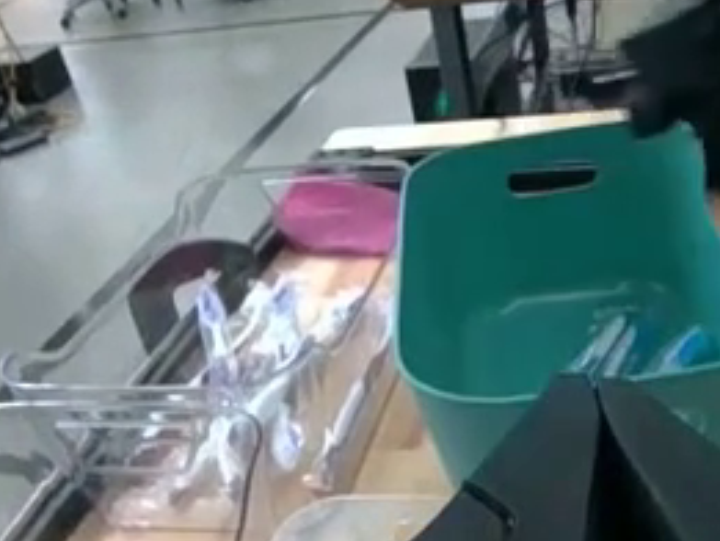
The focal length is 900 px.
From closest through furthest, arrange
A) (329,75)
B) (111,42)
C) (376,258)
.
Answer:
(376,258) < (329,75) < (111,42)

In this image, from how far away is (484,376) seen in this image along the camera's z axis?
557 mm

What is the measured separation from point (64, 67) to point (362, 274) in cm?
464.2

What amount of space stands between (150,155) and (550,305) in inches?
131.71

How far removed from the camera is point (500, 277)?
615 millimetres

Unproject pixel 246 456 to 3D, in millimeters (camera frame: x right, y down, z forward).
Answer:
(-62, 107, 530)

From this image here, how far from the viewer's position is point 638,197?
582mm

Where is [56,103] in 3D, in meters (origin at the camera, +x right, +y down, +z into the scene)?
(-1.442, -0.811, 4.645)

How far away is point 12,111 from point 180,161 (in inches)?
48.23

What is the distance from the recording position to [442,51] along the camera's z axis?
6.132ft

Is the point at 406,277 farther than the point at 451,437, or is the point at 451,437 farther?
the point at 406,277

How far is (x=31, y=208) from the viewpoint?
3545 mm

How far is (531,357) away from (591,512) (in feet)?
1.636

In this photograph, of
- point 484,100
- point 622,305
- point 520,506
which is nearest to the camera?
point 520,506

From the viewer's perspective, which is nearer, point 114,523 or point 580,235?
point 114,523

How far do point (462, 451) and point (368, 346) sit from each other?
9.53 inches

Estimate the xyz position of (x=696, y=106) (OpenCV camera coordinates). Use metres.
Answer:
(0.161, -0.079, 0.408)

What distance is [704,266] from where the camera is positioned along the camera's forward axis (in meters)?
0.537

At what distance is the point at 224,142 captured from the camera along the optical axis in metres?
3.729

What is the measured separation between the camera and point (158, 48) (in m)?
5.183

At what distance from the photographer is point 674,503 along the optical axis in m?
0.069

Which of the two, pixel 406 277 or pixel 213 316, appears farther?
pixel 213 316

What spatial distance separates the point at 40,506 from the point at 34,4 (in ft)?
18.821
